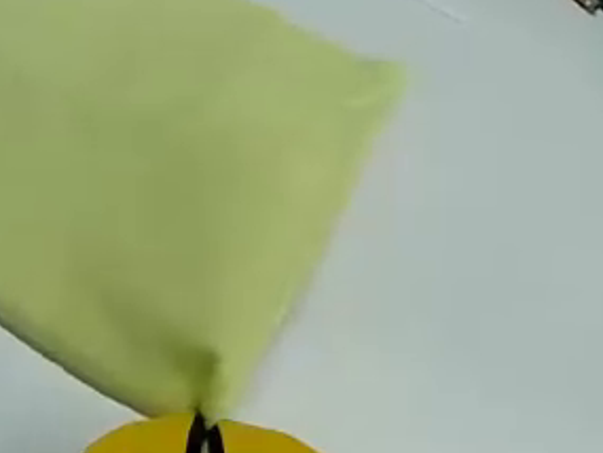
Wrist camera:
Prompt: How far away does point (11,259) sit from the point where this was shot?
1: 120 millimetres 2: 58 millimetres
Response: 1: 120 millimetres

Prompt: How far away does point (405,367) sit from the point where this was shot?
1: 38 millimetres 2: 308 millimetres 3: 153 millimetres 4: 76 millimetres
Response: 3: 153 millimetres

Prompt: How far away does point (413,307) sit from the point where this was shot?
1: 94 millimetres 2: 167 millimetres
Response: 2: 167 millimetres

